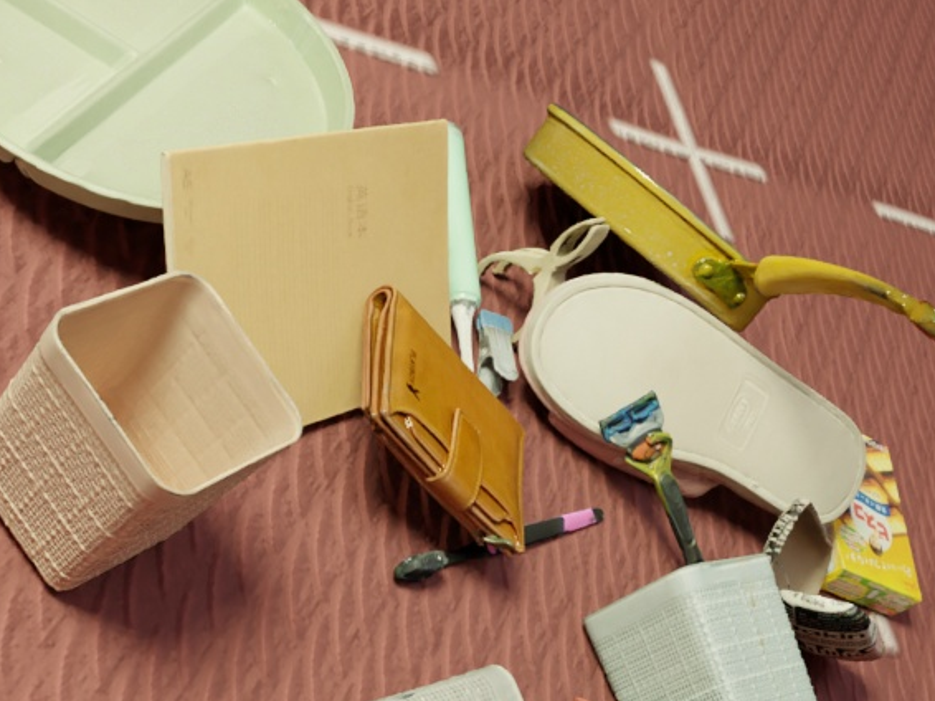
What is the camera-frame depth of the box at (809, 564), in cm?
95.6
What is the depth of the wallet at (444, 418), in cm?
81.7
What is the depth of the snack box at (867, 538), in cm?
110.9
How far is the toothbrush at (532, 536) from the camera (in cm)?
86.7
